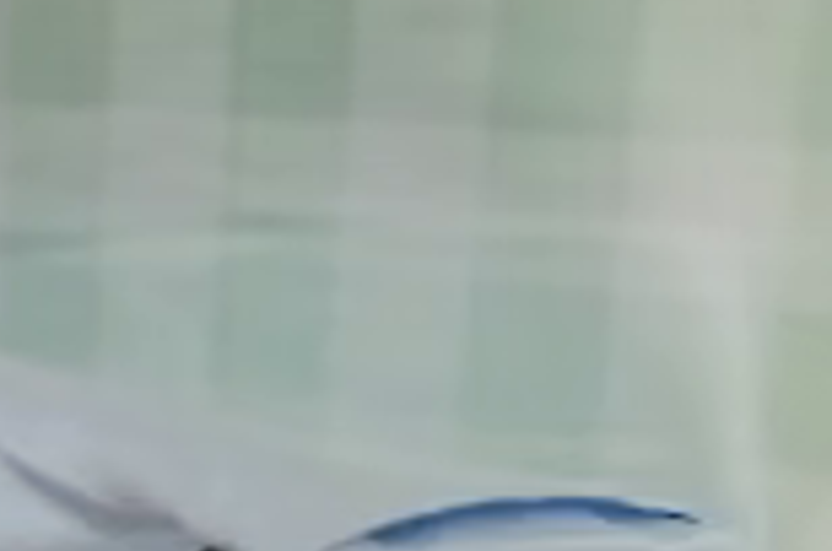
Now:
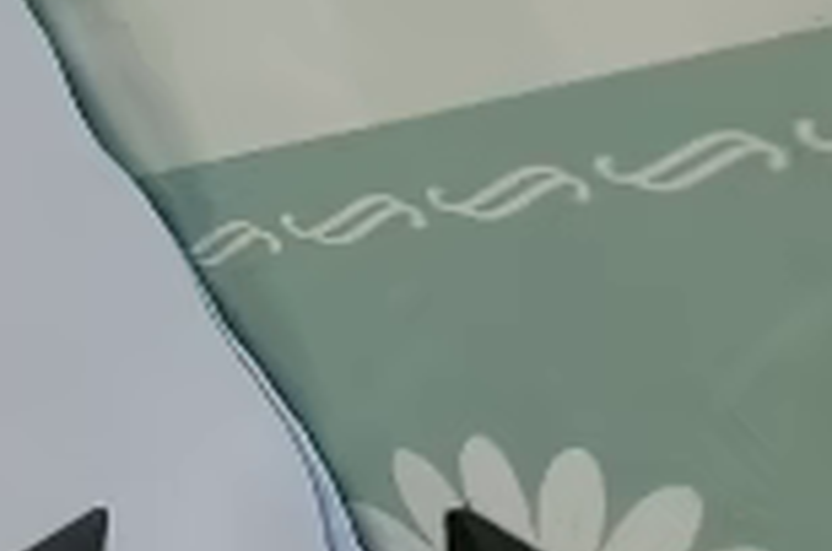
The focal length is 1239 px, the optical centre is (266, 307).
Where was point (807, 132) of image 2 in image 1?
out of view
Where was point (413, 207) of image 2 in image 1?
out of view
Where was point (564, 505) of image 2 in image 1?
out of view
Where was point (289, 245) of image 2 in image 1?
out of view
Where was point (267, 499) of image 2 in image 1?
out of view
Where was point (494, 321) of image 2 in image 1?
out of view
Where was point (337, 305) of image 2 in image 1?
out of view
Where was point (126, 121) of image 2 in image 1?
out of view
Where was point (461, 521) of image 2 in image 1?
on the gripper
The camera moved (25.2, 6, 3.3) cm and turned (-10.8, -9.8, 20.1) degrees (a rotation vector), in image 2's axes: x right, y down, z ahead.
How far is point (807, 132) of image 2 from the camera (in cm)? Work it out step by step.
In image 1: out of view, so can't triangulate
Depth by eye ~ 20.9 cm
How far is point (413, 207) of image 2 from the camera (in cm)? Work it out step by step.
In image 1: out of view, so can't triangulate
Depth by eye ~ 25.1 cm
